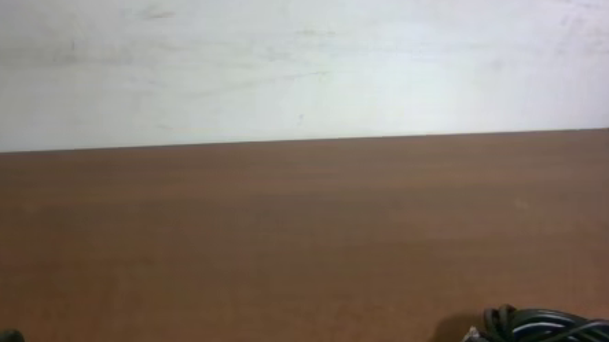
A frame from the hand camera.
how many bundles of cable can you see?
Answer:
just one
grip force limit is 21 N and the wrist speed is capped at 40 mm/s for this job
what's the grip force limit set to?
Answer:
the grip force limit is 21 N.
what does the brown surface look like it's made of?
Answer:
wood, or a wood-look laminate
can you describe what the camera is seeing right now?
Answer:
a mostly bare brown surface fills the lower part of the view, with a pale, slightly scuffed surface above it. a bundle of black cable pokes in at the bottom right, and there's a small bit of something dark at the bottom left corner.
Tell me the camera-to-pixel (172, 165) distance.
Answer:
55.0 cm
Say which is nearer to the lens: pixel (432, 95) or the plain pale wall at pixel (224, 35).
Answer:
the plain pale wall at pixel (224, 35)
